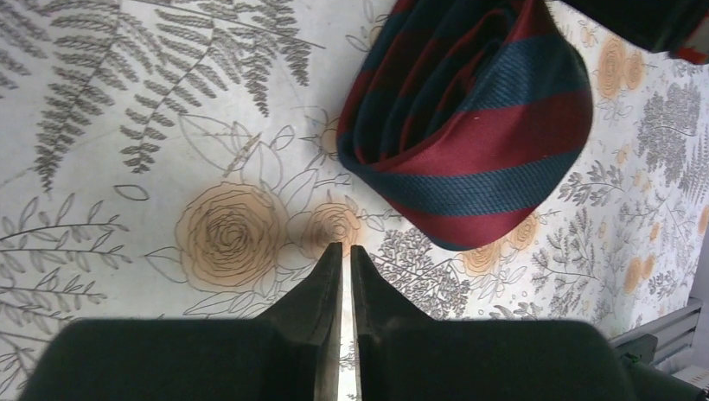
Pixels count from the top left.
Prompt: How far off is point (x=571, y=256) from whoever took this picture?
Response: I'd estimate 28.5 centimeters.

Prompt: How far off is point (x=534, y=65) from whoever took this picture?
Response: I'd estimate 11.1 centimeters.

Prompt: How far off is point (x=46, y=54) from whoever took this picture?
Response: I'd estimate 9.6 centimeters.

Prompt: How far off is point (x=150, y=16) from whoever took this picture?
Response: I'd estimate 10.7 centimeters.

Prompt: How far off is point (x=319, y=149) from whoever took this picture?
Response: I'd estimate 14.6 centimeters.

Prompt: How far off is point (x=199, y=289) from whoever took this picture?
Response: I'd estimate 12.9 centimeters.

